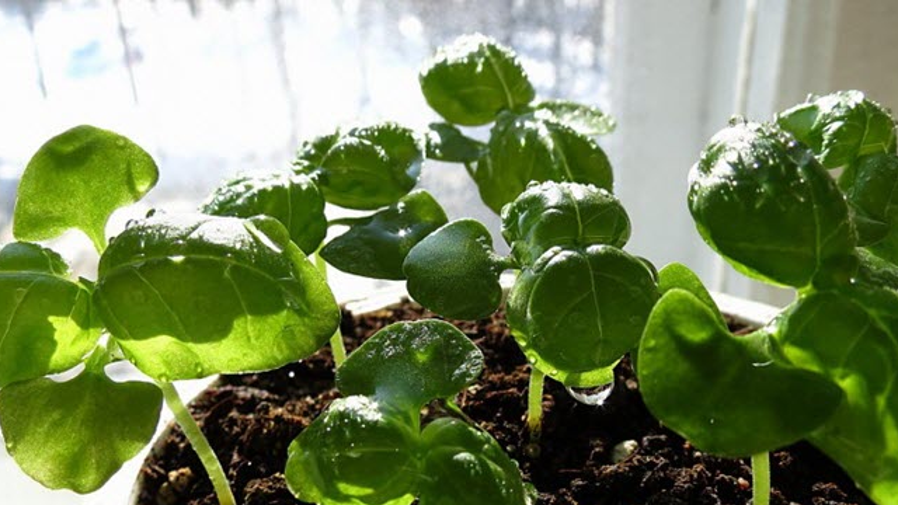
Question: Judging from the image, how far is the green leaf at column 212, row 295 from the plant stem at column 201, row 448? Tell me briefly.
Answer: I'd say 3.7 cm.

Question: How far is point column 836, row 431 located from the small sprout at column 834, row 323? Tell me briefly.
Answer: About 1.1 cm.

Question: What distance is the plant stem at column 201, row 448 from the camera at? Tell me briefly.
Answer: About 19.0 cm from the camera.

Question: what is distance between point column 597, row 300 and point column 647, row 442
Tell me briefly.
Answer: approx 4.7 cm

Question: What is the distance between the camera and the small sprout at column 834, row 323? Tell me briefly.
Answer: Its depth is about 15.2 cm.

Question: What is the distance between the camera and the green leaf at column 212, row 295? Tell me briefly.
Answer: That's 15.9 cm.

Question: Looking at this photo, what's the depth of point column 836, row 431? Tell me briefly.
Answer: About 14.9 cm.

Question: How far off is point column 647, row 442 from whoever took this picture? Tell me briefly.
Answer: It's 20.4 cm away.

